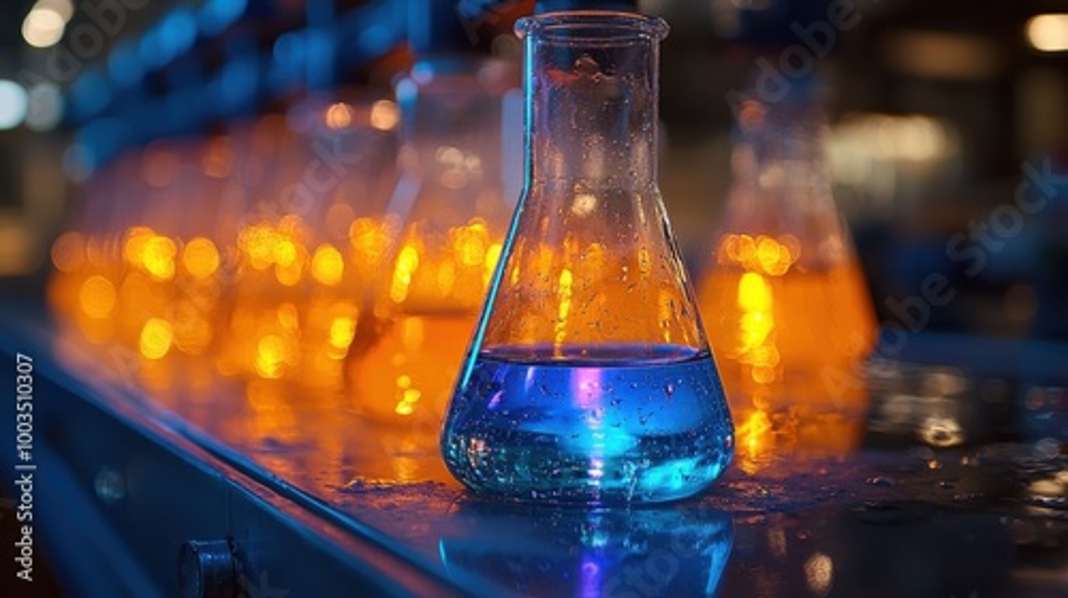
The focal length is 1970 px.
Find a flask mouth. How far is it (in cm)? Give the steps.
Location: (592, 26)
Edge pixels: (515, 26), (667, 28)
Apparent size = sqrt((667 - 515)^2 + (28 - 26)^2) = 152 px
Real size: about 4.3 cm
Depth = focal length * real size / apparent size = 1970 * 4.3 / 152 = 55.7 cm
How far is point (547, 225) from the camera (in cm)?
57.0
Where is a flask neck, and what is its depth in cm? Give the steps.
Location: (592, 101)
Edge pixels: (590, 186), (594, 13)
Apparent size = sqrt((594 - 590)^2 + (186 - 13)^2) = 173 px
Real size: about 5.0 cm
Depth = focal length * real size / apparent size = 1970 * 5.0 / 173 = 56.9 cm
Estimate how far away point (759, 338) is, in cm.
78.5
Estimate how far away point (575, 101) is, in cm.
56.7
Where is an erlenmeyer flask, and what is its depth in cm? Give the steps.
Location: (588, 297)
Edge pixels: (588, 502), (592, 11)
Apparent size = sqrt((592 - 588)^2 + (502 - 11)^2) = 491 px
Real size: about 13.9 cm
Depth = focal length * real size / apparent size = 1970 * 13.9 / 491 = 55.8 cm
